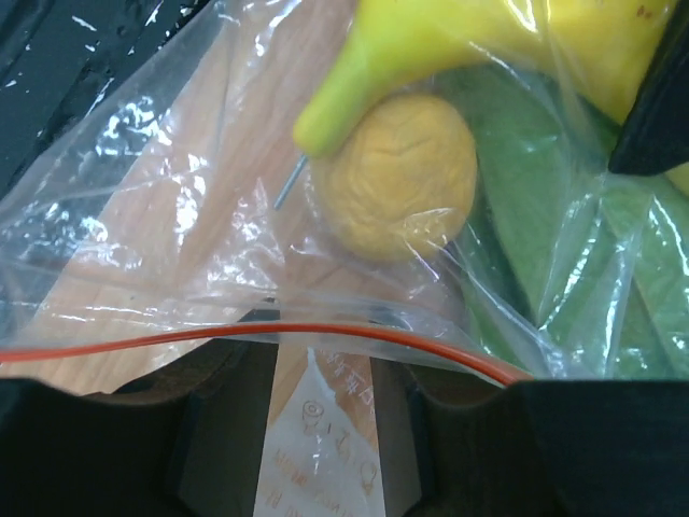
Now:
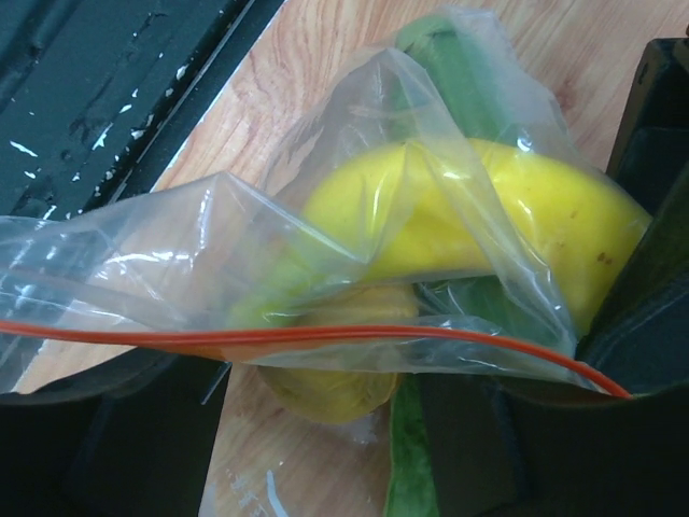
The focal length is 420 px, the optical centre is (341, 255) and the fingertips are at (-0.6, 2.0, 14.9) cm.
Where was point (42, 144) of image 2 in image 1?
[100, 19]
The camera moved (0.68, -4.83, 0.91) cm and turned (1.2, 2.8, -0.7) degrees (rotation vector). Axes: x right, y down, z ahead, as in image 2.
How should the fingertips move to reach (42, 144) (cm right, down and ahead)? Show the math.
In image 1: (100, 19)
Lens distortion: small
Without the rotation = (100, 19) rotated by (-1.2, -2.8, 0.7) degrees = (78, 21)
Parallax in y = 21 − 144 = -123 px
Pixels from centre = 21 − 255 = -234 px
Depth = (focal length × move down − pixels from centre × move ahead) / parallax = (420 × (-4.83) − (-234) × 0.91) / (-123) = (-2028.6 − (-212.94)) / (-123) = -1815.66 / (-123) = 14.8 cm
Right of the camera ≈ -10.7 cm
Down from the camera ≈ -4.0 cm
From the fingertips = (right, down, depth) − fingertips = (-10.7, -4.0, 14.8) − (-0.6, 2.0, 14.9) = (-10.1, -6.0, -0.1) cm
Would closing now pinch that exact spot? no
